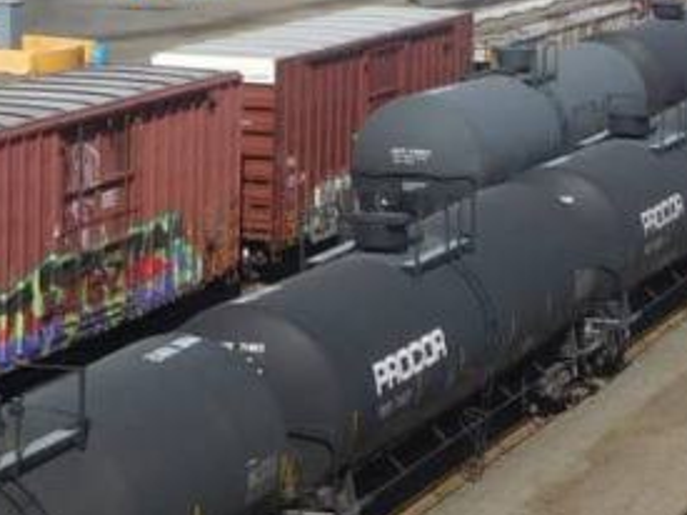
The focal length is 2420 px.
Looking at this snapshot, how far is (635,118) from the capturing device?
105 feet

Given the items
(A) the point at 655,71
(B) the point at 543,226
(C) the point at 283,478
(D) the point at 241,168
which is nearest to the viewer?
(C) the point at 283,478

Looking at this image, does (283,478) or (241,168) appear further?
(241,168)

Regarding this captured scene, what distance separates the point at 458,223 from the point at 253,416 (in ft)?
20.1

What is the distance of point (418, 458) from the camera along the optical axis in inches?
1053

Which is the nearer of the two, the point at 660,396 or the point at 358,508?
the point at 358,508

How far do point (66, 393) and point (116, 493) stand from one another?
0.95 metres

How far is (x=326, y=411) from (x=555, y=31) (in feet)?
82.8

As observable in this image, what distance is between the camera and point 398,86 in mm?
36601

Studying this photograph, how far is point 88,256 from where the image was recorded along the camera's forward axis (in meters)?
28.2

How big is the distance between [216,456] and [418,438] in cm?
825

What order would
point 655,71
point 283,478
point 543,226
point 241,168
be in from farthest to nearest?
point 655,71 > point 241,168 > point 543,226 > point 283,478

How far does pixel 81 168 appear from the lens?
1102 inches

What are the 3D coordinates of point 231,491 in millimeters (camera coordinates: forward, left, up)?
(19555, 885, -1862)

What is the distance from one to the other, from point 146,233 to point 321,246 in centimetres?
532

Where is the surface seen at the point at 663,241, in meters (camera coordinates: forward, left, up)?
(30.63, -4.05, 0.21)

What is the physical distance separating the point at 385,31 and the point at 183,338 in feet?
53.6

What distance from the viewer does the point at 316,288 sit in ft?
74.5

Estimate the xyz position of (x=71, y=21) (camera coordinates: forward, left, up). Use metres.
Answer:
(72.50, 7.88, 6.90)

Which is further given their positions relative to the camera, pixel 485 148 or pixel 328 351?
pixel 485 148

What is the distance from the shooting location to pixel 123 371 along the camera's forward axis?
63.6 ft

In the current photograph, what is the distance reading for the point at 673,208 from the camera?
30956mm

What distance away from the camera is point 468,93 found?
31.3 metres
